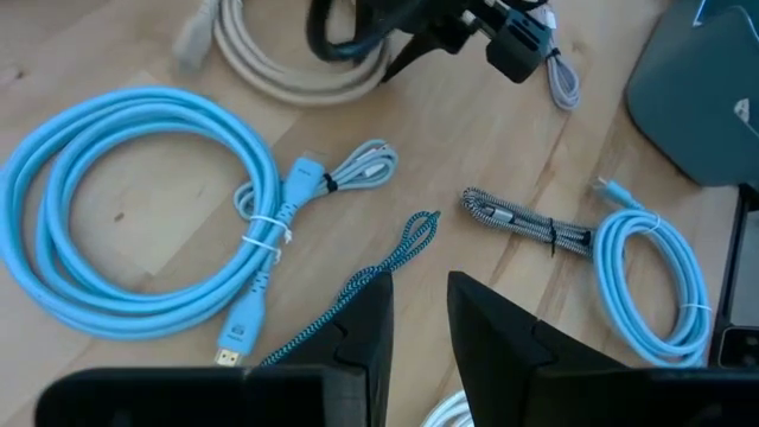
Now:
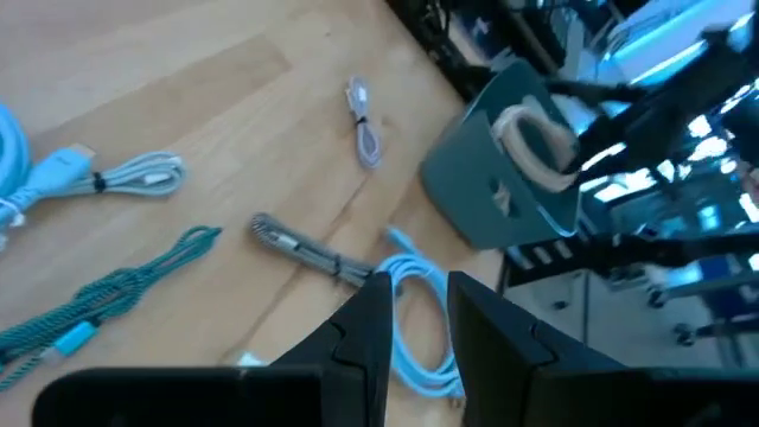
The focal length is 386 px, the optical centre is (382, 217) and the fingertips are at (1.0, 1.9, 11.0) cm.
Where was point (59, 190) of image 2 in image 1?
[306, 200]
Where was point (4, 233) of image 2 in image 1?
[279, 247]
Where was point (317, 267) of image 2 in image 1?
[532, 236]
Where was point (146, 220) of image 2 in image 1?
[370, 211]
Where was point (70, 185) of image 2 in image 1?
[312, 193]
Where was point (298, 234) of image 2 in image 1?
[508, 204]
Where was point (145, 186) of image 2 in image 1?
[366, 179]
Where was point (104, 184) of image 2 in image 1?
[336, 185]
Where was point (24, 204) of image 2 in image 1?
[288, 220]
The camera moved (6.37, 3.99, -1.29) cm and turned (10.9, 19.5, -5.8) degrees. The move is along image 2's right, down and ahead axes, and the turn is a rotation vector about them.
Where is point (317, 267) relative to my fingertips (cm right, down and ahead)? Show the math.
Same point in image 1: (532, 236)
Lens distortion: small
Without the rotation = (532, 236) rotated by (-10.9, -19.5, 5.8) degrees = (390, 316)
Parallax in x = 390 - 317 = 73 px
Pixels from centre = 390 - 382 = 8 px
Depth = (focal length * move right - pixels from centre * move ahead) / parallax = (386 * 6.37 - 8 * (-1.29)) / 73 = (2458.82 - (-10.32)) / 73 = 2469.14 / 73 = 33.8 cm
Right of the camera = (x - centre x) * depth / focal length = (317 - 382) * 33.8 / 386 = -5.7 cm
Down from the camera = (y - centre y) * depth / focal length = (267 - 217) * 33.8 / 386 = 4.4 cm
Offset = (right, down, depth) - fingertips = (-5.7, 4.4, 33.8) - (1.0, 1.9, 11.0) = (-6.7, 2.5, 22.8) cm
Is that point where the fingertips would close? no
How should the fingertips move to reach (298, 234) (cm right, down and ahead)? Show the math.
Same point in image 1: (508, 204)
Lens distortion: small
Without the rotation = (508, 204) rotated by (-10.9, -19.5, 5.8) degrees = (370, 283)
Parallax in x = 370 - 298 = 72 px
Pixels from centre = 370 - 382 = -12 px
Depth = (focal length * move right - pixels from centre * move ahead) / parallax = (386 * 6.37 - (-12) * (-1.29)) / 72 = (2458.82 - 15.48) / 72 = 2443.34 / 72 = 33.9 cm
Right of the camera = (x - centre x) * depth / focal length = (298 - 382) * 33.9 / 386 = -7.4 cm
Down from the camera = (y - centre y) * depth / focal length = (234 - 217) * 33.9 / 386 = 1.5 cm
Offset = (right, down, depth) - fingertips = (-7.4, 1.5, 33.9) - (1.0, 1.9, 11.0) = (-8.4, -0.4, 22.9) cm
Is that point where the fingertips would close? no
